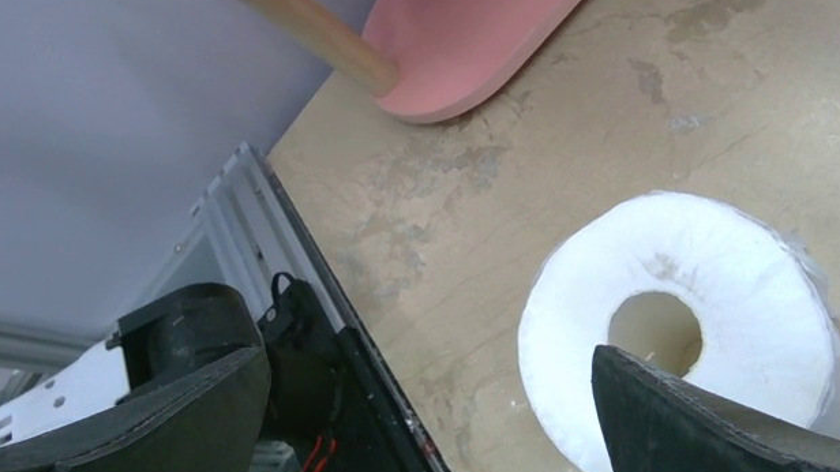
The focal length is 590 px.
Would the lens need a longer focus distance for the bare white roll at (675, 244) than for the wooden post at (293, 14)?
Answer:
No
If the wrist rolled 180 degrees so the camera is upside down, would the bare white roll at (675, 244) show up to the left or right of the wooden post at (293, 14)?
Answer:
Left
For someone standing across from the camera and looking straight back at it, is the wooden post at (293, 14) to the right or left of the bare white roll at (675, 244)?
Answer:
Right
Suppose the gripper picks items starting from the bottom of the frame and working up. Which of the wooden post at (293, 14) or the bare white roll at (675, 244) does it pick first?
Answer:
The bare white roll
